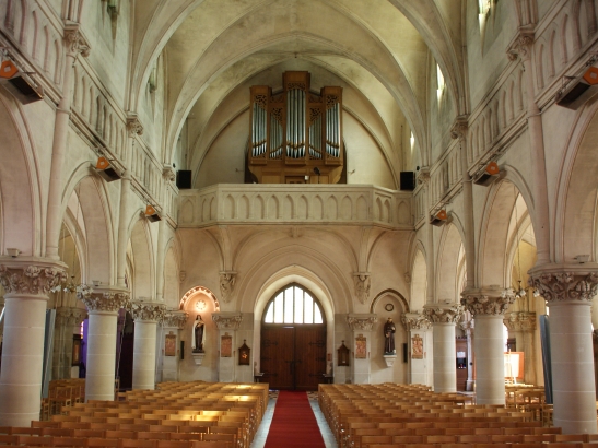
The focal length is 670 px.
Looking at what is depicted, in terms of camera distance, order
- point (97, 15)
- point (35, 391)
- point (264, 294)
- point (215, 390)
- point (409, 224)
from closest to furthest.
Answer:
point (35, 391) < point (97, 15) < point (215, 390) < point (409, 224) < point (264, 294)

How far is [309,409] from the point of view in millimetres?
22784

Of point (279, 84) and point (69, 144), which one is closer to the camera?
point (69, 144)

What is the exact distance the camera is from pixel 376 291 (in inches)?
1105

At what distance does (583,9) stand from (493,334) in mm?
8763

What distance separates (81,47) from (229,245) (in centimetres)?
1377

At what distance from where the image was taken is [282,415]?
2068 cm

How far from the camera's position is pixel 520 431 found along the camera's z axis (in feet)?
34.3

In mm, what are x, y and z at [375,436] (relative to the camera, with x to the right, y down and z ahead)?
(1101, 3065, 9682)

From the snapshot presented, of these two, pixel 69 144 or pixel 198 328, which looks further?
pixel 198 328

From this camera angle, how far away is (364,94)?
29.1 m

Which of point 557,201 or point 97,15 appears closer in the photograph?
point 557,201

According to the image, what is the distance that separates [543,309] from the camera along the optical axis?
28.5 meters

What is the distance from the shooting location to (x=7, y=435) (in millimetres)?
9005

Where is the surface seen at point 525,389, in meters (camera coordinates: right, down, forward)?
(7.06, 5.17, 21.11)

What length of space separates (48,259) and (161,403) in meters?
4.23

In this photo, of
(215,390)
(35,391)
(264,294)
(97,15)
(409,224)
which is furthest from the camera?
(264,294)

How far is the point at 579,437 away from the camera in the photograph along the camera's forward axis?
9.75 m

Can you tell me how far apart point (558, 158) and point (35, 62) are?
9.98 metres

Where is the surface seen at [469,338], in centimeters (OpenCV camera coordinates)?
(808, 542, 3200)

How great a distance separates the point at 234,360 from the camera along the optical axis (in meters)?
27.8

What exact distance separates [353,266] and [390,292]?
6.60 ft

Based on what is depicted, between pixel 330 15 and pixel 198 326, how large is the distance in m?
13.5
